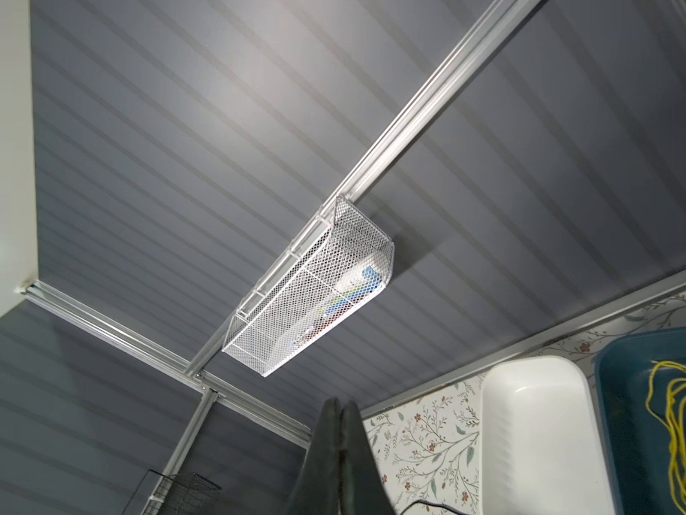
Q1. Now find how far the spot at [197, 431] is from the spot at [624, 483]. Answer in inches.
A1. Close to 37.2 inches.

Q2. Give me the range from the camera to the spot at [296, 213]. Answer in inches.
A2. About 20.0 inches.

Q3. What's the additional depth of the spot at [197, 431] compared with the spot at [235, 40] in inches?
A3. It's 19.6 inches deeper.

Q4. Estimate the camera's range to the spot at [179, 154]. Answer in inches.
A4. The depth is 18.7 inches.

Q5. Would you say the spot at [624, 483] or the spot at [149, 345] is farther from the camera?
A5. It would be the spot at [149, 345].

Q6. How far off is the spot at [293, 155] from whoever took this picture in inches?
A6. The camera is 17.5 inches from the spot at [293, 155].

